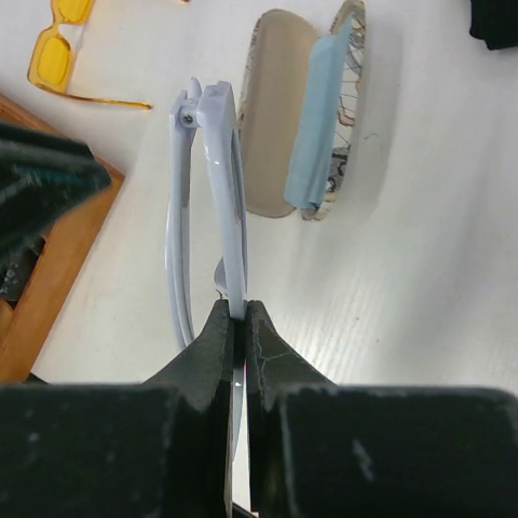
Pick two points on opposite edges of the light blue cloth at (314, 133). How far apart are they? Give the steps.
Real size ≈ 13.8 cm
Endpoints: (301, 209), (333, 34)
Size in the image = √((333 - 301)² + (209 - 34)²) = 178 px
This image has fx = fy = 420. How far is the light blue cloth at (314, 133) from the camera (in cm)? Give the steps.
Distance = focal length × real size / size in the image = 420 × 13.8 / 178 = 32.6 cm
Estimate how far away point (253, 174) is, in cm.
31.5
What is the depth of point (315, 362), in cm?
31.6
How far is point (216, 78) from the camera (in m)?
0.389
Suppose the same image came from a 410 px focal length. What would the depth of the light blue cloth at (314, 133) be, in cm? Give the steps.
Distance = focal length × real size / size in the image = 410 × 13.8 / 178 = 31.8 cm
